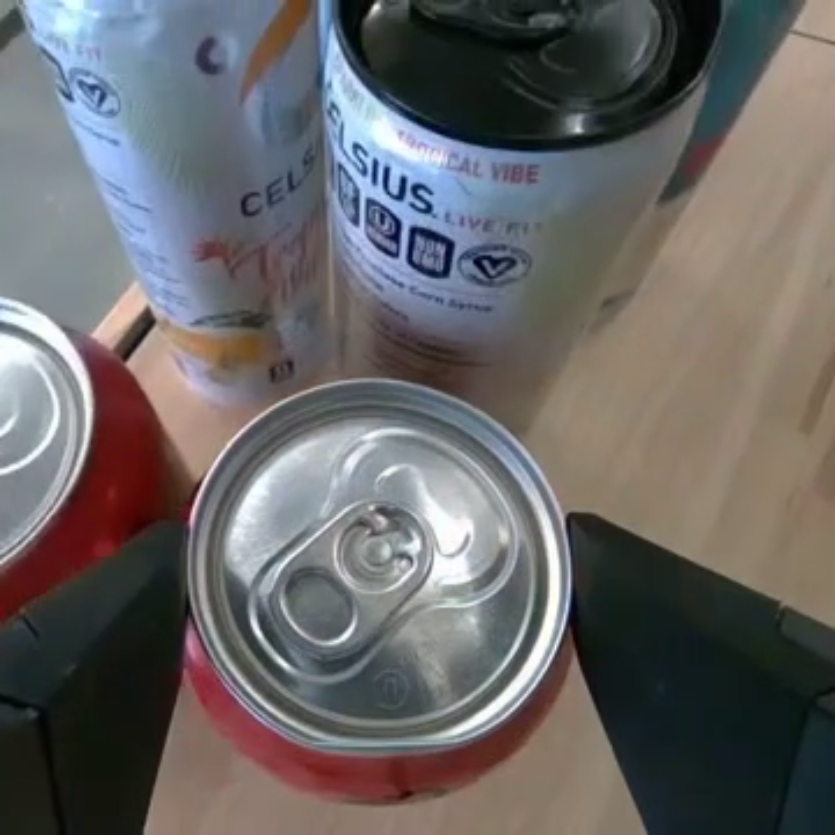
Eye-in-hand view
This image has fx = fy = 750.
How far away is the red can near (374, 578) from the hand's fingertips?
About 11 millimeters
